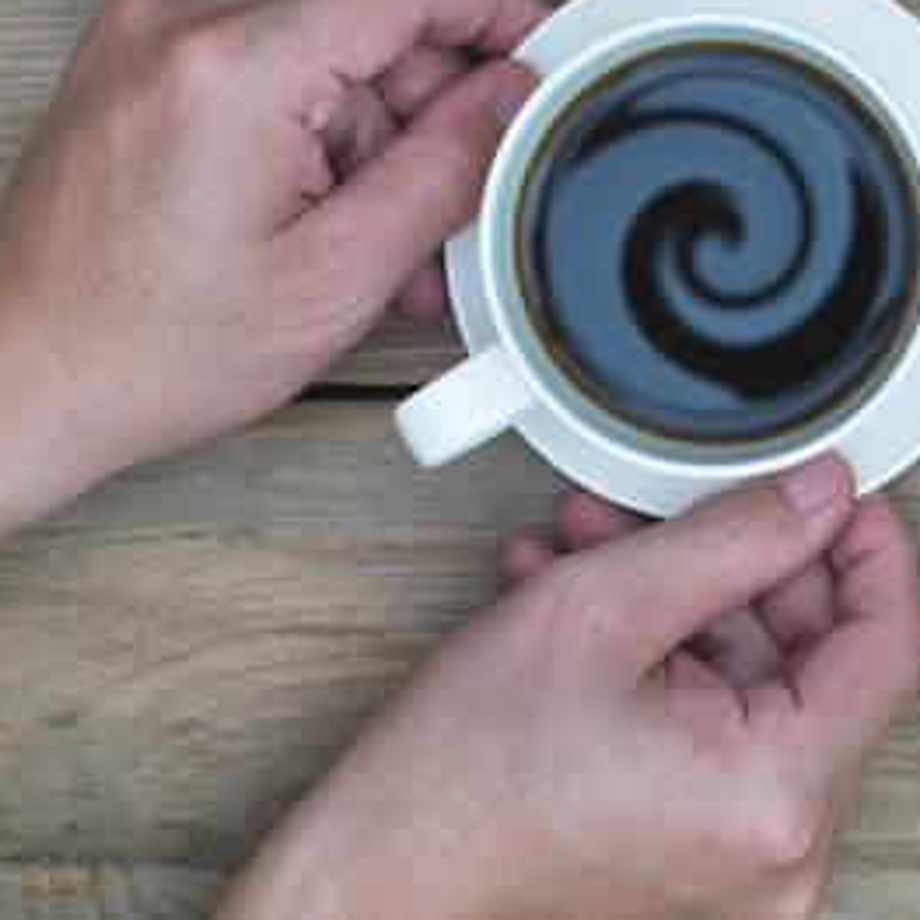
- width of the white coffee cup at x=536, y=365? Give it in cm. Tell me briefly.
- Measured across, the white coffee cup at x=536, y=365 comes to 9.6 cm.
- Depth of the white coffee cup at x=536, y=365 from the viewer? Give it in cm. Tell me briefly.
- Looking through the camera, the white coffee cup at x=536, y=365 is about 66.6 cm away.
